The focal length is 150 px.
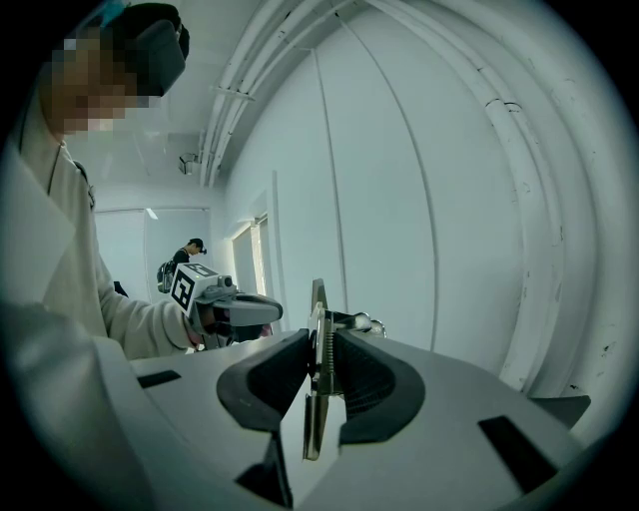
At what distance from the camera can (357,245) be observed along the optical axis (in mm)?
541

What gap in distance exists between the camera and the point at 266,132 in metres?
1.197

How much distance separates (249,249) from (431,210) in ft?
6.963

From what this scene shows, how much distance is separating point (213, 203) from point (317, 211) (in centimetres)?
314.5

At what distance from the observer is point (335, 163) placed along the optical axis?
23.41 inches

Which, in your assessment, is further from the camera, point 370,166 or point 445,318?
point 370,166

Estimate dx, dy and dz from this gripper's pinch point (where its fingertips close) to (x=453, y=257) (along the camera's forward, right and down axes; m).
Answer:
(0.210, 0.353, -0.038)

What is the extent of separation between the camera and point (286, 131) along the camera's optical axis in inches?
35.78

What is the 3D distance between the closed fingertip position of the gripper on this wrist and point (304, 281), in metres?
0.711

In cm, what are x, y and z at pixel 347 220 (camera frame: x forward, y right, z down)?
(56.9, 10.5, -12.5)

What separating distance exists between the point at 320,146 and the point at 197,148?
3289mm

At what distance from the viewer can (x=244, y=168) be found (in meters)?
1.699

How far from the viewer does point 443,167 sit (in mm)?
312

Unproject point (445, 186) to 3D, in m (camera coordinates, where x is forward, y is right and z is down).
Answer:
(0.316, 0.336, -0.178)

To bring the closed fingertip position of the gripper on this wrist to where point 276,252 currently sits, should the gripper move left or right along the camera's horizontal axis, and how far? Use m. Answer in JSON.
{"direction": "left", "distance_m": 0.297}

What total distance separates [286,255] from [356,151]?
692mm

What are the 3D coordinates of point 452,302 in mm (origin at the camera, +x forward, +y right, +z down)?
(314, 352, 135)

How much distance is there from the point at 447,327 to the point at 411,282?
0.550 feet

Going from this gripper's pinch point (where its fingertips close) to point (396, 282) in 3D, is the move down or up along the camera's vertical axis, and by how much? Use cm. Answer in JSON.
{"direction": "down", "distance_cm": 4.3}

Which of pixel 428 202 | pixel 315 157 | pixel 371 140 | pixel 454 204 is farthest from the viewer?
pixel 315 157

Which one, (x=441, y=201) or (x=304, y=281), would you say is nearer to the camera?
(x=441, y=201)

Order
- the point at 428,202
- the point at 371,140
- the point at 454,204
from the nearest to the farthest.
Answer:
the point at 454,204, the point at 428,202, the point at 371,140

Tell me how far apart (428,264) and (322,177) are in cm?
56.5

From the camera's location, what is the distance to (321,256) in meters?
0.690

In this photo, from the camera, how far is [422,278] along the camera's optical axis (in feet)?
1.242

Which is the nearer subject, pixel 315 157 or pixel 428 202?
pixel 428 202

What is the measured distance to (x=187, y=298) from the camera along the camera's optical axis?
17.4 centimetres
